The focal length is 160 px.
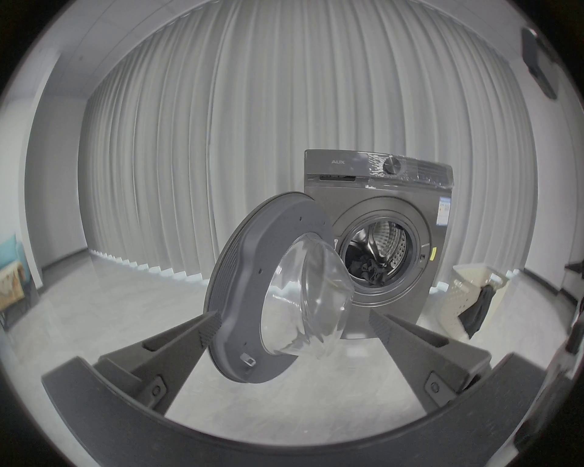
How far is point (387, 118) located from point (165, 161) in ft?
5.338

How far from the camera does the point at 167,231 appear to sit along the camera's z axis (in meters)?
1.117

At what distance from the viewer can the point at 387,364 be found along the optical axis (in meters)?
0.507

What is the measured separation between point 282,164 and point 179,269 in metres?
1.277

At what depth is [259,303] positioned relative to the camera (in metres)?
0.230

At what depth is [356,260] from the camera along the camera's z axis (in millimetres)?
825

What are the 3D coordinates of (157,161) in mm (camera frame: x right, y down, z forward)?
(-1092, -587, 968)

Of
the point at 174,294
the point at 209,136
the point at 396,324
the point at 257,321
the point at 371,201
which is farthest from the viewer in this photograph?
the point at 174,294

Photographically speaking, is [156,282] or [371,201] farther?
[156,282]

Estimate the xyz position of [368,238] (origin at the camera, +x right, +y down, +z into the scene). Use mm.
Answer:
(430, 26, 820)

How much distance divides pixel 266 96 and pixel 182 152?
718mm

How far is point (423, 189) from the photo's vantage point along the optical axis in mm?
455

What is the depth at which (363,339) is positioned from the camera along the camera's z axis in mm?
673

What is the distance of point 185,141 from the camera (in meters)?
0.910

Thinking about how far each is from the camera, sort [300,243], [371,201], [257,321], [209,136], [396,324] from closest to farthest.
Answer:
1. [396,324]
2. [257,321]
3. [300,243]
4. [371,201]
5. [209,136]

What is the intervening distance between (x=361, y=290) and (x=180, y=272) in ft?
4.910

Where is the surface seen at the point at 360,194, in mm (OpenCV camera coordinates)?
(236, -133, 500)

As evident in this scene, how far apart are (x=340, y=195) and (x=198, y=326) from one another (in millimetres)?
522

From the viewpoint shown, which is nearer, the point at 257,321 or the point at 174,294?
the point at 257,321

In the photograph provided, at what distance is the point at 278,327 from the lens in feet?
0.808

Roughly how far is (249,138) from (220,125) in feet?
0.786

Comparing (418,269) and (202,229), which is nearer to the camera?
(418,269)

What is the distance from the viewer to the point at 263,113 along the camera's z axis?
0.807 metres
